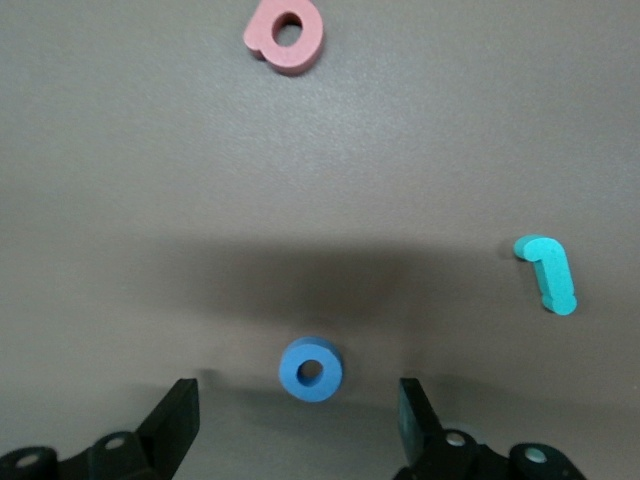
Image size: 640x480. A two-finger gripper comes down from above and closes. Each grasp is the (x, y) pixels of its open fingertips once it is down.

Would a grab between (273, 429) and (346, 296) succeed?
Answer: Yes

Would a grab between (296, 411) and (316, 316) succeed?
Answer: Yes

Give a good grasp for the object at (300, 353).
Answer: [[254, 359], [369, 371]]

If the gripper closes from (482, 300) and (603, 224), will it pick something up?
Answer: Yes

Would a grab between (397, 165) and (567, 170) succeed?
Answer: No

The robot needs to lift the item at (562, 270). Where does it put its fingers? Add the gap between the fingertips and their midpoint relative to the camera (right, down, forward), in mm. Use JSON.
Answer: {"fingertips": [[506, 294], [587, 246]], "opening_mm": 36, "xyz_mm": [87, 10, 149]}

